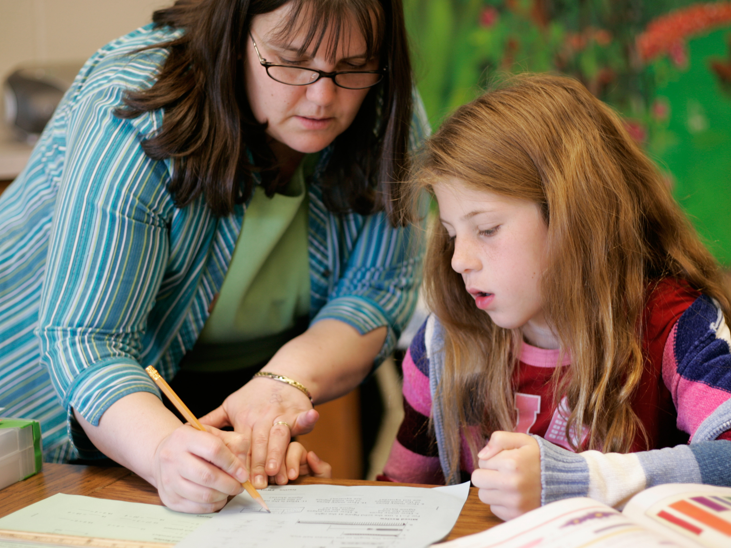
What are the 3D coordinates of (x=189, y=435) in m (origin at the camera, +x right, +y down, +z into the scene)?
(-0.17, 0.16, 0.70)

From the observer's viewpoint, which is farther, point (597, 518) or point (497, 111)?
point (497, 111)

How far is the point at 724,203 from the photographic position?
2.47 m

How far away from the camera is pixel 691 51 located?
241 centimetres

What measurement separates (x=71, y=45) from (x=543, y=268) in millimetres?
2243

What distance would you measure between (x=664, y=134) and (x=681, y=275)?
1.77 m

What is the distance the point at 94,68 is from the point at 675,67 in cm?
206

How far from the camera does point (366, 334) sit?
42.4 inches

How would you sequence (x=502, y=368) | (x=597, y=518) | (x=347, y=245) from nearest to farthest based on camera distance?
(x=597, y=518)
(x=502, y=368)
(x=347, y=245)

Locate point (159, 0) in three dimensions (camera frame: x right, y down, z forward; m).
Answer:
(-0.78, -1.03, 2.66)

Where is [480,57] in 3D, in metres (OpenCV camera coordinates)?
(0.39, -0.74, 2.41)

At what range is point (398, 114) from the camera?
102cm

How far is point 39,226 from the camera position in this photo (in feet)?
3.48

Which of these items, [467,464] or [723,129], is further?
[723,129]

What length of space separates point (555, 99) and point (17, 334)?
835mm

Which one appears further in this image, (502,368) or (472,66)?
(472,66)

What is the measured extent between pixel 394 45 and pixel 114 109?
37 cm

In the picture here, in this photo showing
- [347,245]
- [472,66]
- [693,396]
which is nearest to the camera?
[693,396]

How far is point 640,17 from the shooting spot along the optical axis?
2.39 meters

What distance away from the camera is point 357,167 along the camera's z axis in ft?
3.58

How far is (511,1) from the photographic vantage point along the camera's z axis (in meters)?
2.38

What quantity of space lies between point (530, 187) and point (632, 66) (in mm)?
1829

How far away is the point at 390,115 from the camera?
1.03 metres
